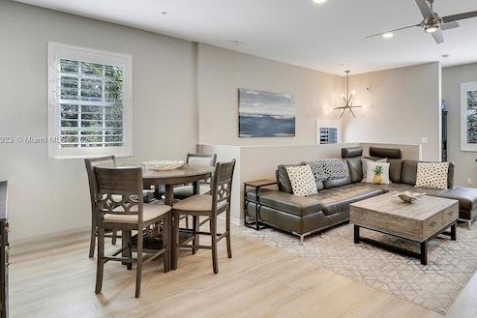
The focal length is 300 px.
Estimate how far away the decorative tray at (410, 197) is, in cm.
374.4
